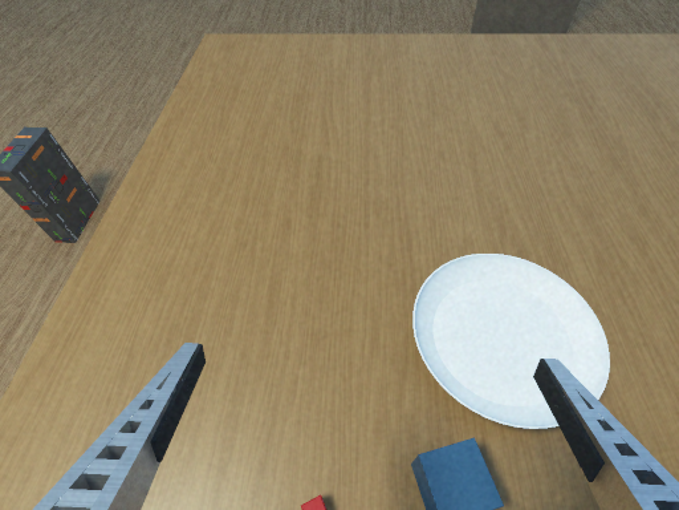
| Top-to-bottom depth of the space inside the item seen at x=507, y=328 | 19 millimeters |
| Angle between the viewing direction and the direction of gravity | 37° |
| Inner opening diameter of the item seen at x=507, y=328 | 172 millimeters |
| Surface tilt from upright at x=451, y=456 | 90° |
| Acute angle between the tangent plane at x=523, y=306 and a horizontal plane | 0° |
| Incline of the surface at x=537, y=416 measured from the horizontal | 39° |
